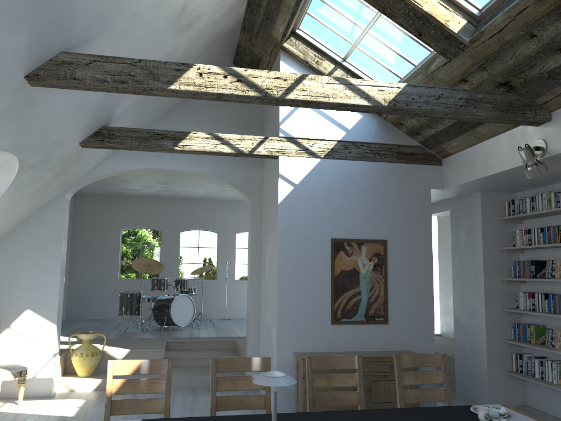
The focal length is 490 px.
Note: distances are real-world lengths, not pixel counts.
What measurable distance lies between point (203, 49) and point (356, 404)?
4371 millimetres

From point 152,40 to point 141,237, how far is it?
7.84 m

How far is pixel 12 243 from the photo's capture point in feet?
21.3

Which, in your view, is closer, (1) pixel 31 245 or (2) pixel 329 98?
(2) pixel 329 98

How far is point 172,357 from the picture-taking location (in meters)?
7.63

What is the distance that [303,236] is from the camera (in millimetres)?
5969

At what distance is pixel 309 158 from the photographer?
20.0ft

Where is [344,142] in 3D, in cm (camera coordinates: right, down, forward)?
(83, -88, 624)

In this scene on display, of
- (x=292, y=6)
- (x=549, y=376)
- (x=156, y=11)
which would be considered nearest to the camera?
(x=156, y=11)

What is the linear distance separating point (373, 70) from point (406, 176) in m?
1.40

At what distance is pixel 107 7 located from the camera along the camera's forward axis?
3.71 metres

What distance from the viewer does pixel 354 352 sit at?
5860 millimetres

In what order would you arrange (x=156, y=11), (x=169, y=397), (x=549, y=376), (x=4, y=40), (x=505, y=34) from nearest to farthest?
(x=4, y=40)
(x=169, y=397)
(x=505, y=34)
(x=156, y=11)
(x=549, y=376)

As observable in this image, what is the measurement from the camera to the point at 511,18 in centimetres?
386

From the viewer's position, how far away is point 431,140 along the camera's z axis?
243 inches

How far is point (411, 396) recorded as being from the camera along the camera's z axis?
3922 millimetres

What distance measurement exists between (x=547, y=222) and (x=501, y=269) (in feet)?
2.78

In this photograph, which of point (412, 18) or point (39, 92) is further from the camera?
point (412, 18)

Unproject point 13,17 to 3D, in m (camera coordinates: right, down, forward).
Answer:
(-1.68, -1.21, 3.05)

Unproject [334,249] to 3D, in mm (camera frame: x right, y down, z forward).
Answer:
(668, 478, 6018)

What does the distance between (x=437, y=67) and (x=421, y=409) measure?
3.24 metres

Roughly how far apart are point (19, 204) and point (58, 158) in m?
0.88

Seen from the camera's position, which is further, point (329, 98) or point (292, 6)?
point (292, 6)
